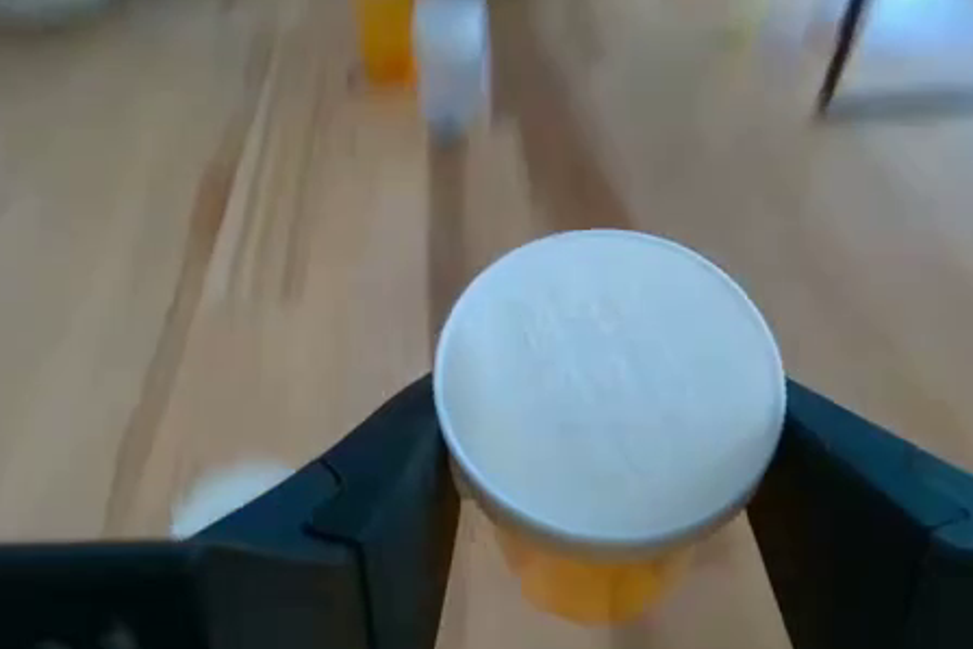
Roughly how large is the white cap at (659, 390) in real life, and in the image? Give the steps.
True size ≈ 4.2 cm
Endpoints: (435, 390), (785, 390)
Apparent size = 785 - 435 = 350 px
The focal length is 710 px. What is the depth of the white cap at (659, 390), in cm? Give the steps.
Distance from the camera = focal length × true size / apparent size = 710 × 4.2 / 350 = 8.5 cm
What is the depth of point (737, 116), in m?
0.358
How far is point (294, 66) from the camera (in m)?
0.392
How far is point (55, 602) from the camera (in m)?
0.035
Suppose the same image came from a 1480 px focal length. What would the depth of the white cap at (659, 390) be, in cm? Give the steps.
Distance from the camera = focal length × true size / apparent size = 1480 × 4.2 / 350 = 17.8 cm
